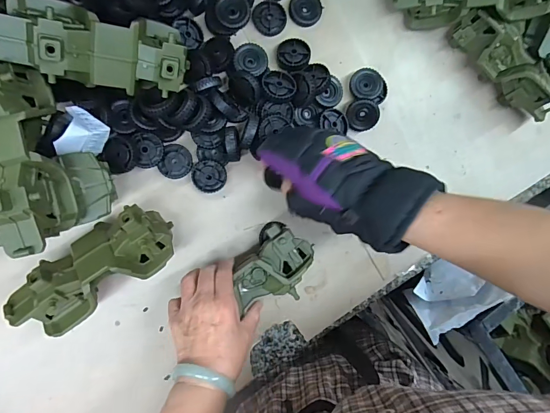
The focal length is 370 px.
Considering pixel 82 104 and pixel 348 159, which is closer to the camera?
pixel 348 159

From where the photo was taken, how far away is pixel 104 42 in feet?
1.252

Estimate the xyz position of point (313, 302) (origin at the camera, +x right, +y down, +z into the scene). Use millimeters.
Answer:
(54, 135, 523)

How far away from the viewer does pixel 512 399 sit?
0.200 metres

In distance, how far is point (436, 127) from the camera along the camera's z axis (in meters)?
0.553

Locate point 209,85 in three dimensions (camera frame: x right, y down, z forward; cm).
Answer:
(-8.1, -15.0, 46.3)

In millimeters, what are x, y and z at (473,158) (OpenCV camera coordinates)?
(301, -73, 567)

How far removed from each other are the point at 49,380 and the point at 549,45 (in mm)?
784

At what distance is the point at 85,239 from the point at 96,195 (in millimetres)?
57

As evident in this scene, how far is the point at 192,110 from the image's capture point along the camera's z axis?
437 mm

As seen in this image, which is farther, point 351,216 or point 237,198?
point 237,198

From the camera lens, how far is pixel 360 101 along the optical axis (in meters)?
0.508

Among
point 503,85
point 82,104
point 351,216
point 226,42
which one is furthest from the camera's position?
point 503,85

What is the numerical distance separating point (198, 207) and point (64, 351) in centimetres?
25.1

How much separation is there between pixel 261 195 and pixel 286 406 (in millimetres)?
256

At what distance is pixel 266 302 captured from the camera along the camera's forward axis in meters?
0.509

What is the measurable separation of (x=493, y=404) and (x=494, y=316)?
280mm

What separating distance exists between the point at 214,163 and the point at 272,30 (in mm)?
202

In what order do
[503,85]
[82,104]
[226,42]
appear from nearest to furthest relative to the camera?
[82,104] → [226,42] → [503,85]

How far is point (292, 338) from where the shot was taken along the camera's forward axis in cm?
51.8

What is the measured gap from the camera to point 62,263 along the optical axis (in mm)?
418

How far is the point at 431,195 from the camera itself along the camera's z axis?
341 mm
